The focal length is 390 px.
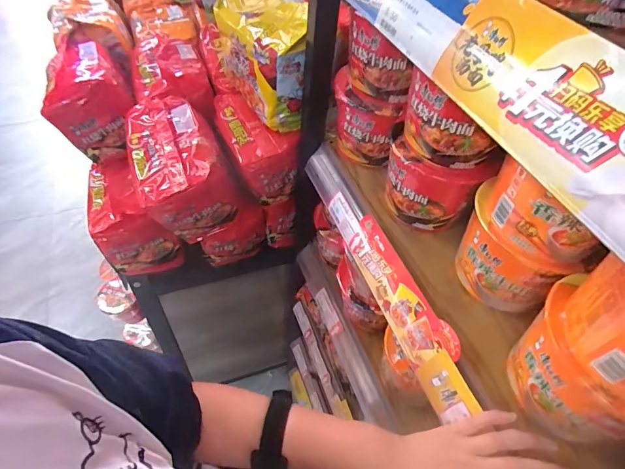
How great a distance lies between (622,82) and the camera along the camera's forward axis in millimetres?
190

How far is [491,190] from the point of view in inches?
15.41

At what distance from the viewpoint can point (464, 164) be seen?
423mm

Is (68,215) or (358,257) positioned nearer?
(358,257)

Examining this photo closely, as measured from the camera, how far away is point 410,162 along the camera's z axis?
1.448ft

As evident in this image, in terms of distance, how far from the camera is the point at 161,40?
77.8cm

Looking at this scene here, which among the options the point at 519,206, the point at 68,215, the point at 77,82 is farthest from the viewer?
the point at 68,215

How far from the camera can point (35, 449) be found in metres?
0.185

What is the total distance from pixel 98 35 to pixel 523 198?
78.5 centimetres

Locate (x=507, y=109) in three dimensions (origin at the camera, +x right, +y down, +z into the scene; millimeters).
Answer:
(120, -77, 240)

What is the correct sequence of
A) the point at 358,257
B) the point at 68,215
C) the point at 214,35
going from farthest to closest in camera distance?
the point at 68,215
the point at 214,35
the point at 358,257

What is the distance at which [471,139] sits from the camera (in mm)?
395

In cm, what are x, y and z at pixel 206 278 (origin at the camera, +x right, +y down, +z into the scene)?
(-23.4, 9.6, 85.7)

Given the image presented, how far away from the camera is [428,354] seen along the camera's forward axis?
41.7 centimetres

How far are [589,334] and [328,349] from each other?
2.067 ft

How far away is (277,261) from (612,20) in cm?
73.0

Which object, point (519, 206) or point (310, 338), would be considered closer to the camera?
point (519, 206)

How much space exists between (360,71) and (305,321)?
0.628 metres

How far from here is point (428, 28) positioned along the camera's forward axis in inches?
11.84

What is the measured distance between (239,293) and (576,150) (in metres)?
0.820

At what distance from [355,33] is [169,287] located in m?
0.624

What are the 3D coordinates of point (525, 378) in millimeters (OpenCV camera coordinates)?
(196, 133, 359)

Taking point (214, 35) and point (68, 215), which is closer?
point (214, 35)
